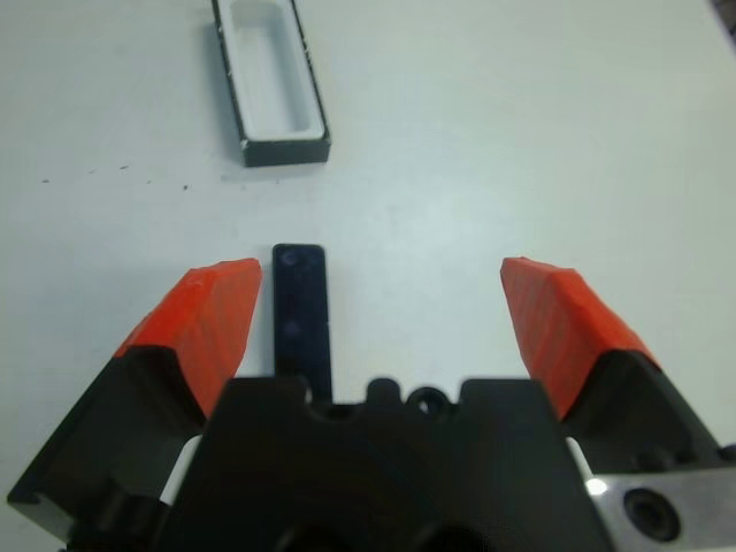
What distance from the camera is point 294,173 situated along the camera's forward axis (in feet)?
0.643

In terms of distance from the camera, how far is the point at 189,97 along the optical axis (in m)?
0.189

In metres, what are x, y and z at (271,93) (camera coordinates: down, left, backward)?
(-0.119, 0.062, -0.200)

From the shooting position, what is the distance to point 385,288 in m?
0.196

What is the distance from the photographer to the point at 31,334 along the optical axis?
0.484ft

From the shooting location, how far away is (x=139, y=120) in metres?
0.179

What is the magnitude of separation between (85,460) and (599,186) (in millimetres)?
310

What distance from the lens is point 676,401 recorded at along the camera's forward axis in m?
0.063

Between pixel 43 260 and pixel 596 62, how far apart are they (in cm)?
40.4

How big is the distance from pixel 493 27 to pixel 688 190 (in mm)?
207

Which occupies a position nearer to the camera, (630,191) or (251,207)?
(251,207)

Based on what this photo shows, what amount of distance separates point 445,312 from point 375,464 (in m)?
0.161

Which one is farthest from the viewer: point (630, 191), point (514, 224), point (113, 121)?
point (630, 191)

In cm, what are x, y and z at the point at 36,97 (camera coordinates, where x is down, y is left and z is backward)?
(-10.3, 17.6, -16.8)

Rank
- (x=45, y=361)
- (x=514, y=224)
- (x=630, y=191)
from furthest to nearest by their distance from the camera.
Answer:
1. (x=630, y=191)
2. (x=514, y=224)
3. (x=45, y=361)

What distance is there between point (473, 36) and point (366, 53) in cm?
9.0

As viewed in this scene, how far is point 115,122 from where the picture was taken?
0.577ft

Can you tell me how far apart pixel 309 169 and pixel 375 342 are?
0.106 metres

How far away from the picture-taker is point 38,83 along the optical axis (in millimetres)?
170

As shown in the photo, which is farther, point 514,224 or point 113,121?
point 514,224

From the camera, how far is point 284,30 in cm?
20.8

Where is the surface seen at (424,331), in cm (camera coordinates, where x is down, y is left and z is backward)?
(2.0, -2.6, -19.7)
